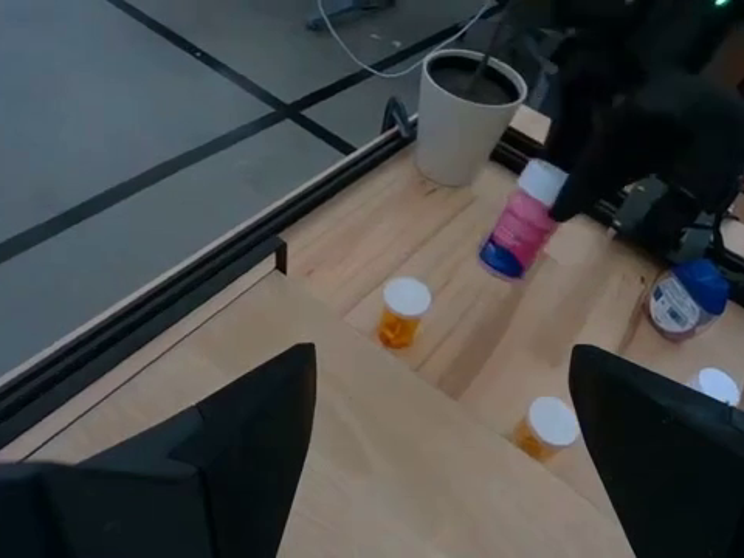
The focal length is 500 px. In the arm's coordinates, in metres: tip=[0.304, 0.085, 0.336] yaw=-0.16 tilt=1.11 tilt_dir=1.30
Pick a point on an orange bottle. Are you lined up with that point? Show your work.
Orange bottle: pixel (402, 315)
Going straight down, the gripper lands: below the image
Offset right in the image ≈ 0.044 m
Offset up in the image ≈ 0.238 m
Image right, in the arm's axes = (cos(yaw), sin(yaw)) = (cos(-0.16), sin(-0.16)) = (0.987, -0.159)
Image up, in the arm's axes = (-sin(yaw), cos(yaw)) = (0.159, 0.987)
Move = offset right × image right + offset up × image up = 0.044 × (0.987, -0.159) + 0.238 × (0.159, 0.987) = (0.081, 0.228) m
Target = tip + move = (0.304, 0.085) + (0.081, 0.228) = (0.385, 0.313) m
Distance to move = √(0.081² + 0.228²) = 0.242 m
Lined up (within 0.02 m)? 0.242 ≥ 0.02, so no
